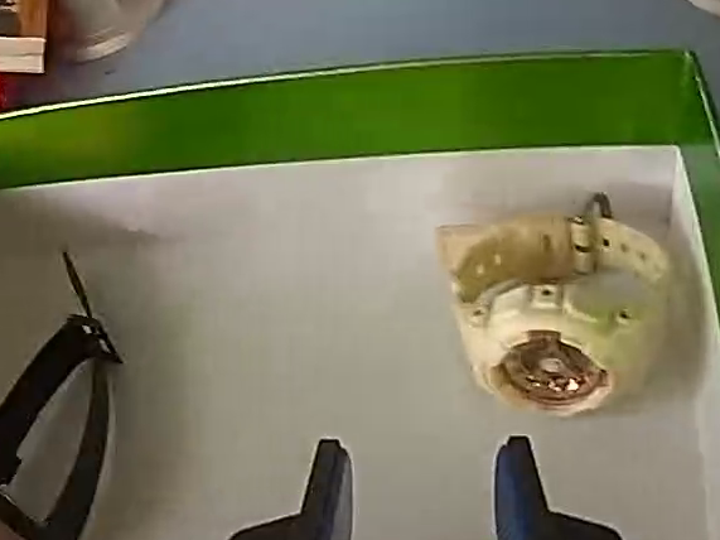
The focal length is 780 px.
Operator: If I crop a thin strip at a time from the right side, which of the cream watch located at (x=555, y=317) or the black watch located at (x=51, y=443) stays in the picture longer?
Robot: the black watch
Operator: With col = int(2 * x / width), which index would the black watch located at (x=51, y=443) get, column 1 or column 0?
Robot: column 0
